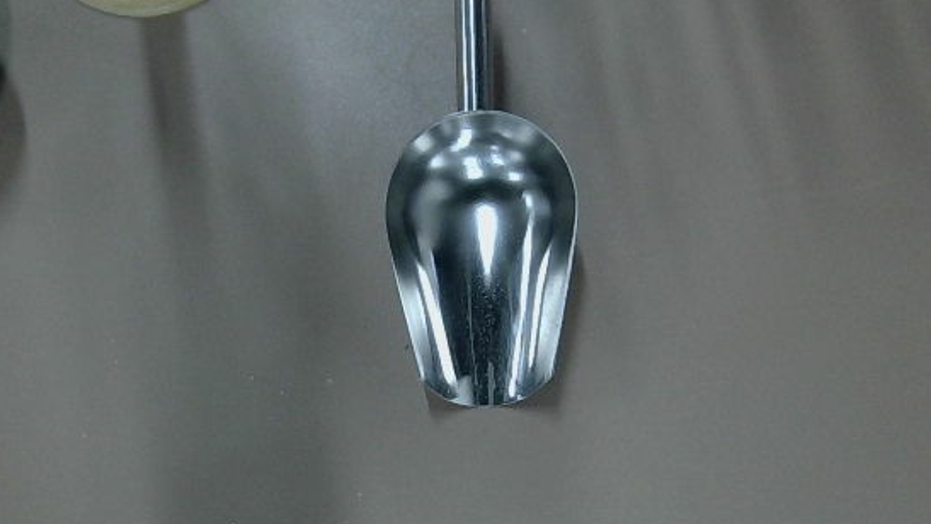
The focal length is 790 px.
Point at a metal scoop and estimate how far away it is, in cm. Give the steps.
Pixel: (482, 187)
Edges: (388, 190), (574, 190)
Span in pixels = 574 - 388 = 186 px
Physical span ≈ 9.3 cm
Depth = focal length × physical span / span in pixels = 790 × 9.3 / 186 = 39.5 cm
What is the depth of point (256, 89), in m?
0.451
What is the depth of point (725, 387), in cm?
41.3
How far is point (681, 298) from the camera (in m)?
0.419
